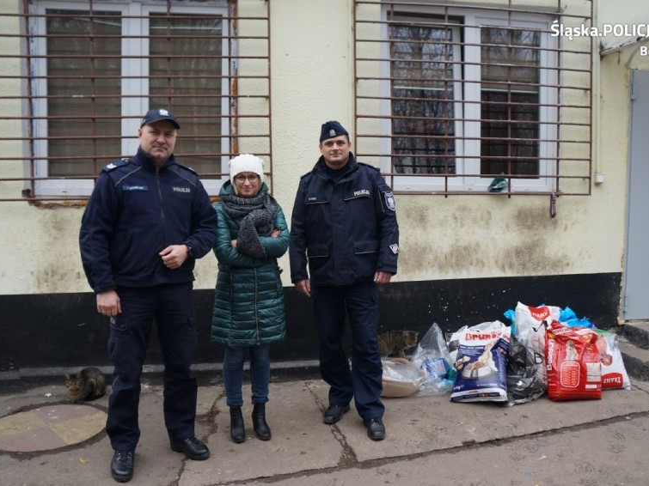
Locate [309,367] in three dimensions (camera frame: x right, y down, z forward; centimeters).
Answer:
(-13, 102, 451)

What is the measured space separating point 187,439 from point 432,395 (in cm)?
186

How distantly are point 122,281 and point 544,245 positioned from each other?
11.9 ft

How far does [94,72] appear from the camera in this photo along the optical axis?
14.6 ft

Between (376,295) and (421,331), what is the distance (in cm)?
134

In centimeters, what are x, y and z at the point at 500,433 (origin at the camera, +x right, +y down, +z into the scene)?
(114, 123, 354)

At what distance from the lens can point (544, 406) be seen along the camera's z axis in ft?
12.8

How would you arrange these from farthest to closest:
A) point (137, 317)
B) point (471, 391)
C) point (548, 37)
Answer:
point (548, 37)
point (471, 391)
point (137, 317)

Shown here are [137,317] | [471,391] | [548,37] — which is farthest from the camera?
[548,37]

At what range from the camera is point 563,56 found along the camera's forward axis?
16.2 ft

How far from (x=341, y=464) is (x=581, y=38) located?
13.8ft

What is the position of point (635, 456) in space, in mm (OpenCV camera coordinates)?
(1860, 1277, 3259)

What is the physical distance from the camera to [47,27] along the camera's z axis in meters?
4.44

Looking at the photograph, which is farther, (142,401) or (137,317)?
(142,401)

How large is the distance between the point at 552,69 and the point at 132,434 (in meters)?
4.44

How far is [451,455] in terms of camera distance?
330 cm

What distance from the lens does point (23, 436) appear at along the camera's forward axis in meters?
3.55

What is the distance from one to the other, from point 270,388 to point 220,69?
263cm

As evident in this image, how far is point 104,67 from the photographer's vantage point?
449cm

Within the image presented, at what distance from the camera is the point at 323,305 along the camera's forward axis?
11.9ft

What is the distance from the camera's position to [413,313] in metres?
4.73

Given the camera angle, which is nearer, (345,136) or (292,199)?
(345,136)

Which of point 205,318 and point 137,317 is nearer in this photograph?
point 137,317
